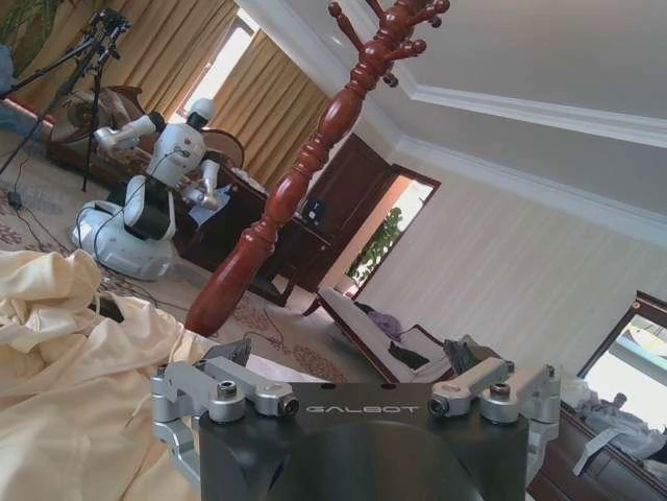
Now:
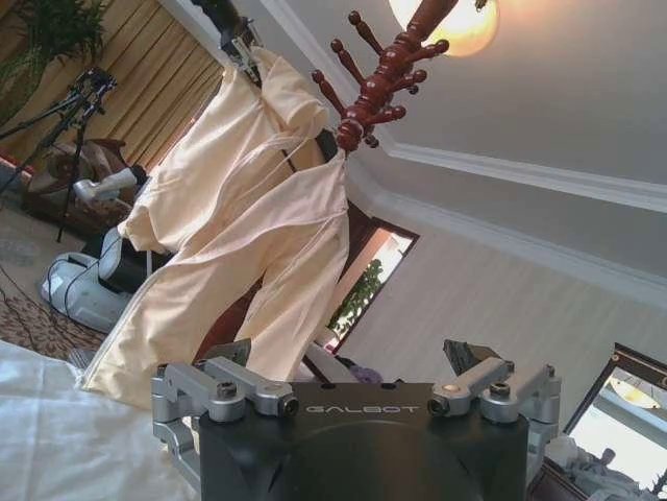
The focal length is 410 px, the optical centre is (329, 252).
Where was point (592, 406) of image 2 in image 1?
[608, 352]
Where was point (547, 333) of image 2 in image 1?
[567, 281]
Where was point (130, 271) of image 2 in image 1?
[154, 218]
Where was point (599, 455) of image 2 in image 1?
[611, 399]
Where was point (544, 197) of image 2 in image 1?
[573, 141]
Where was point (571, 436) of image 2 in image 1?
[585, 380]
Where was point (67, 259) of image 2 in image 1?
[93, 207]
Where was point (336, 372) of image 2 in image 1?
[354, 316]
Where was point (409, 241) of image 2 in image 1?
[429, 189]
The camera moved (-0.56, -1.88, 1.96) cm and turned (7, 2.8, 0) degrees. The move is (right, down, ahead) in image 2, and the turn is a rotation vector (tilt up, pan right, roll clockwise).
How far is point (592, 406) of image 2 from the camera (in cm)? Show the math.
In image 1: (608, 352)
Lens distortion: small
Without the rotation = (608, 352) rotated by (-7, -2.8, 0) degrees = (589, 403)
Shift in x = 589 − 592 = -3 px, too small to triangulate
Depth by eye ≈ 293.2 cm
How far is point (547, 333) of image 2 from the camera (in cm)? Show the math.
In image 1: (567, 281)
Lens distortion: small
Without the rotation = (567, 281) rotated by (-7, -2.8, 0) degrees = (544, 331)
Shift in x = 544 − 547 = -3 px, too small to triangulate
Depth by eye ≈ 343.4 cm
